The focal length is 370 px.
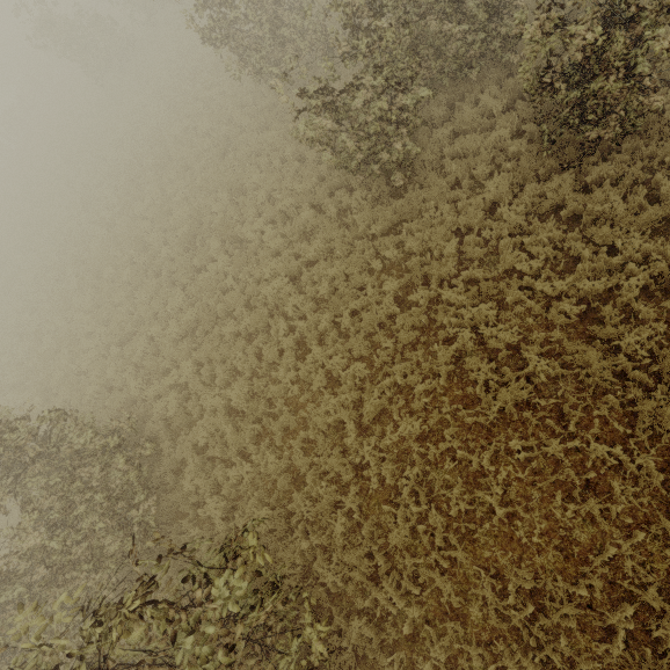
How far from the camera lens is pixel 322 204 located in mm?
11902

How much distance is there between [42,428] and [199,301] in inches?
317

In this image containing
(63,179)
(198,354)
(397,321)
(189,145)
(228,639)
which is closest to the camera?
(228,639)

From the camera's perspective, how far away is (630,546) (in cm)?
587

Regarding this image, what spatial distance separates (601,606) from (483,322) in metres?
5.14

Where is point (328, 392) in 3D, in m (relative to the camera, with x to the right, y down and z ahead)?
(-0.16, 1.41, 9.14)

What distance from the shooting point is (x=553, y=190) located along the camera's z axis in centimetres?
843

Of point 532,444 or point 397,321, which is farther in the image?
point 397,321

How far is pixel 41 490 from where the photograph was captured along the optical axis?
8636 millimetres

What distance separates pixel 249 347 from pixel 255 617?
6898 mm

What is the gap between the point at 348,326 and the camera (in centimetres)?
959

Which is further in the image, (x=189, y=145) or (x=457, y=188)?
(x=189, y=145)

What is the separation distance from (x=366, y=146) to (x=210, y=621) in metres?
9.74

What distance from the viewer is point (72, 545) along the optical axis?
7841 mm

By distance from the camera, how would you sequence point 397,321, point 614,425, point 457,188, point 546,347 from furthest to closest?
point 457,188 > point 397,321 > point 546,347 > point 614,425

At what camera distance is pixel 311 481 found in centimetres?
838

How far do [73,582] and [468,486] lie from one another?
8.34m

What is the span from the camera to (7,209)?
79.3ft

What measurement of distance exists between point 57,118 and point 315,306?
1228 inches

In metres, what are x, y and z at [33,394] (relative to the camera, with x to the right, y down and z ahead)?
(-12.20, 2.41, 14.93)

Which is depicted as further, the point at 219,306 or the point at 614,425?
the point at 219,306

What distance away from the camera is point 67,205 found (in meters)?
20.8

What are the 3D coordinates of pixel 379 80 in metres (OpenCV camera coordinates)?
(0.91, -5.22, 7.58)
